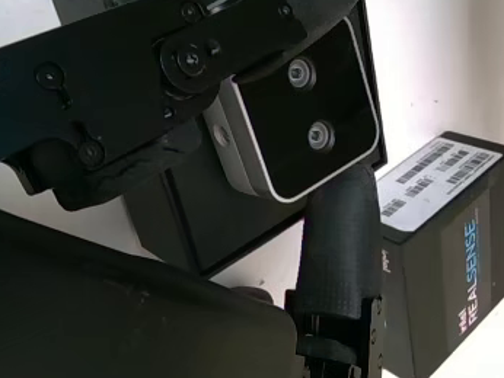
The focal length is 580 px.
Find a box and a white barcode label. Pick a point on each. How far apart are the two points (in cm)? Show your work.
Box: pixel (449, 198), depth ≈ 22.6 cm
White barcode label: pixel (439, 172), depth ≈ 24.3 cm
Difference across the image ≈ 1.0 cm
Depth difference = 24.3 − 22.6 = 1.7 cm
Total distance = √(difference across the image² + depth difference²) = √(1.0² + 1.7²) = 2.0 cm
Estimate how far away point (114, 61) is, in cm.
8.0
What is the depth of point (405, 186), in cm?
24.1
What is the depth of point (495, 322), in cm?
34.1
